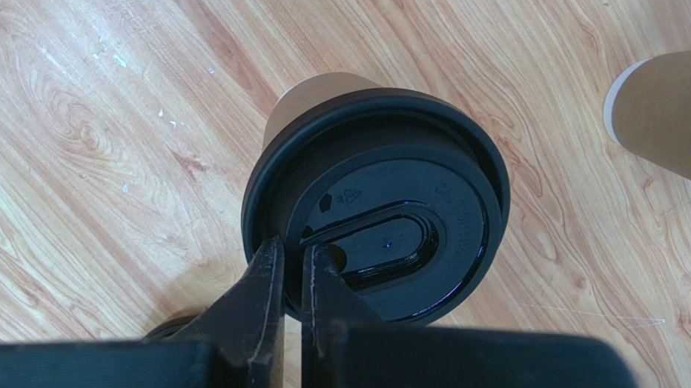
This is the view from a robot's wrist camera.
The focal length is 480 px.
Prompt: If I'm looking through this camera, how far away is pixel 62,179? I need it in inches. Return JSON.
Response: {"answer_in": 11.2}

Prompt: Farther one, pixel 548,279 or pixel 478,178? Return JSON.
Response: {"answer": "pixel 548,279"}

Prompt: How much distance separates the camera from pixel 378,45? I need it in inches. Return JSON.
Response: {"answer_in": 11.7}

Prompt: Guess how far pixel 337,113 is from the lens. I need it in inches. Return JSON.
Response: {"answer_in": 5.5}

